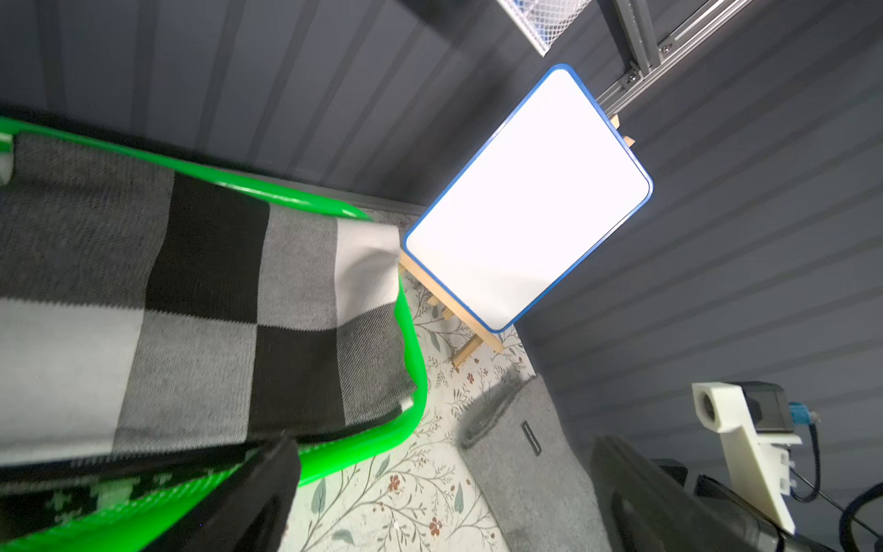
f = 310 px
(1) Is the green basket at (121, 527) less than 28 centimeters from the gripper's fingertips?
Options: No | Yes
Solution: Yes
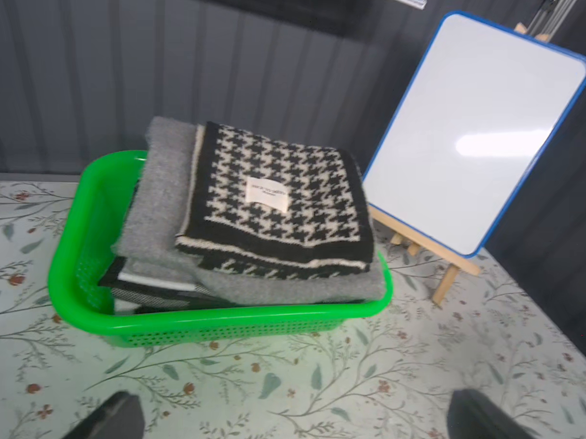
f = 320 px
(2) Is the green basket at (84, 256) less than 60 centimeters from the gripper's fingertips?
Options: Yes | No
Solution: Yes
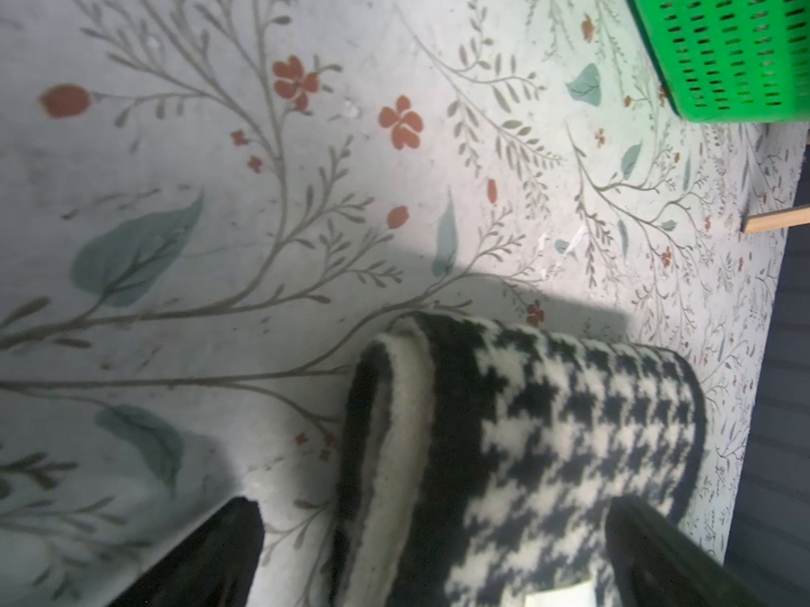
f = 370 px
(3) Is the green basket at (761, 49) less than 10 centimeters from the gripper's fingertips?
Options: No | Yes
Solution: No
